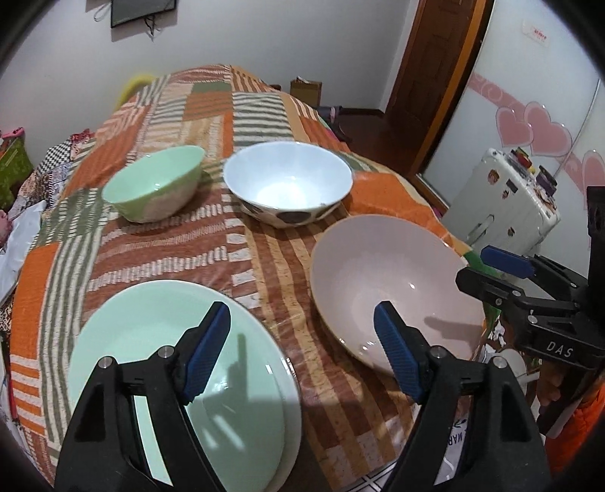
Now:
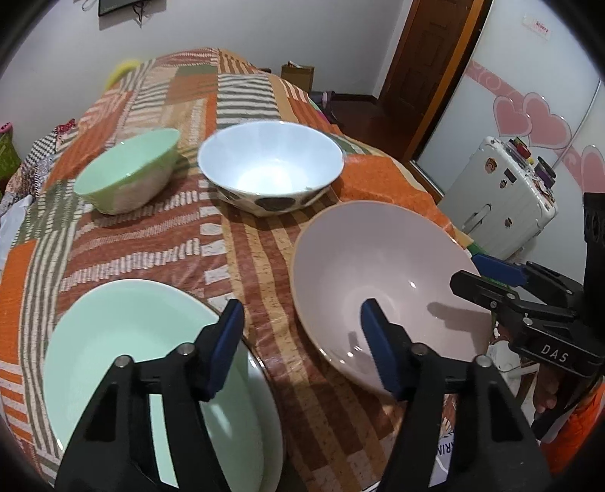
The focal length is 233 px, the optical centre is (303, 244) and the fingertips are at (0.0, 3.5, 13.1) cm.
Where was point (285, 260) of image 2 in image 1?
[303, 265]
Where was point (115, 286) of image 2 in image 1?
[149, 286]
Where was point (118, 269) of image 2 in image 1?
[149, 272]
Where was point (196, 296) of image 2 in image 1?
[225, 295]
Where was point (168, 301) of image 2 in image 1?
[201, 299]
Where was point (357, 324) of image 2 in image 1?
[371, 324]
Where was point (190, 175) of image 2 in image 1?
[213, 189]
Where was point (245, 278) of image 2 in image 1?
[268, 281]
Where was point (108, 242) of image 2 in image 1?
[137, 247]
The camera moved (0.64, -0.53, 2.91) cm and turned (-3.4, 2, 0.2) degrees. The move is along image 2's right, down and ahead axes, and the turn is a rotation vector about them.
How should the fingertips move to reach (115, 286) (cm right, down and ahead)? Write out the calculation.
Match in image 1: (149, 286)
Lens distortion: too large to triangulate
Depth ~ 12.7 cm
Right of the camera ~ -13.8 cm
Down from the camera ~ 3.1 cm
From the fingertips = (right, down, depth) - fingertips = (-13.8, 3.1, 12.7) - (0.0, 3.5, 13.1) = (-13.8, -0.4, -0.4) cm
Between the fingers? no
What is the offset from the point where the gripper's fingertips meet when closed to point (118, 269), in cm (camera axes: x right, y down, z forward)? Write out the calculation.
Match in image 1: (149, 272)
Lens distortion: too large to triangulate
Depth ~ 15.5 cm
Right of the camera ~ -16.1 cm
Down from the camera ~ 2.2 cm
From the fingertips = (right, down, depth) - fingertips = (-16.1, 2.2, 15.5) - (0.0, 3.5, 13.1) = (-16.1, -1.3, 2.4) cm
Between the fingers? no
